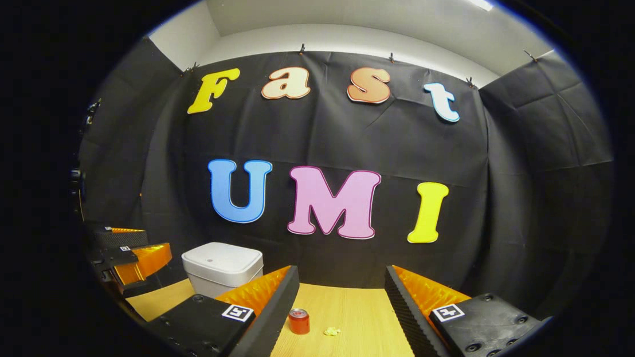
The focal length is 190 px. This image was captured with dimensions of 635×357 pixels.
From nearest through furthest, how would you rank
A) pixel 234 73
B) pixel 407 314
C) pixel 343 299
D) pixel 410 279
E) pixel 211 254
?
1. pixel 407 314
2. pixel 410 279
3. pixel 211 254
4. pixel 343 299
5. pixel 234 73

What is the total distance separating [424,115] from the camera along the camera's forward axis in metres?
0.705

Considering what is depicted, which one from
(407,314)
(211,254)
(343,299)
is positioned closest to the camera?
(407,314)

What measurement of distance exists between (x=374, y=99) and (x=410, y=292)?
84.6 cm

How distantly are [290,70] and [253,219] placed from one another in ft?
2.751

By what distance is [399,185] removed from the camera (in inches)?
26.46

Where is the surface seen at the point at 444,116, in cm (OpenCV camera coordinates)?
(60.9, -36.5, 69.8)

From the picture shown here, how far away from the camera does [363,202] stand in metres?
0.678

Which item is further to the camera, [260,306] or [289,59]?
[289,59]

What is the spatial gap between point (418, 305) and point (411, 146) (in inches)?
29.36

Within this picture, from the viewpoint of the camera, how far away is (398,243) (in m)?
0.660

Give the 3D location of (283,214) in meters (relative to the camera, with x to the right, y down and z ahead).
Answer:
(-0.142, 0.163, 0.734)

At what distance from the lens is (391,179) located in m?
0.678

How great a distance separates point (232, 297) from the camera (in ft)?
0.268

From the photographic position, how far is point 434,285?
81mm

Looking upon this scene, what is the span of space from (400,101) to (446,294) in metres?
0.878

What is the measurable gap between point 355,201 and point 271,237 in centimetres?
39.6

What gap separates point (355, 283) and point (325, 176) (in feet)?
1.866

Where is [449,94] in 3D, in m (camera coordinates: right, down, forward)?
(0.701, -0.549, 0.715)

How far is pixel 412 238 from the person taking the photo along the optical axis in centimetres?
64.6

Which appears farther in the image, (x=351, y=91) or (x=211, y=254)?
(x=351, y=91)

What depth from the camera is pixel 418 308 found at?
6.2cm

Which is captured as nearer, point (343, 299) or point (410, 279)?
point (410, 279)
